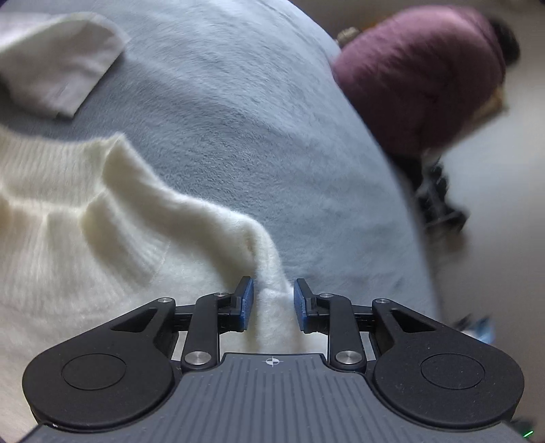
i need the depth for the point at (437, 82)
A rough figure will do. Answer in a sentence.
Answer:
Seen from the camera, the point at (437, 82) lies at a depth of 461 mm.
is the point at (377, 75) nearer to camera compared to the point at (146, 145)
Write 1 for yes and 0 for no.
Answer:
0
what is distance of the point at (232, 275) to the camera
A rough figure will do. Answer in a sentence.
Answer:
From the look of it, the point at (232, 275) is 150 mm from the camera.
how far is the point at (146, 145) from the point at (232, 275) in real life
A rough figure will do. Answer in a sentence.
Answer:
A string stretched from the point at (232, 275) to the point at (146, 145) would measure 101 mm.
Please tell me the depth of the point at (165, 111) as seen from the camera. A rough figure will do. Answer in a sentence.
Answer:
From the lens, the point at (165, 111) is about 165 mm away.
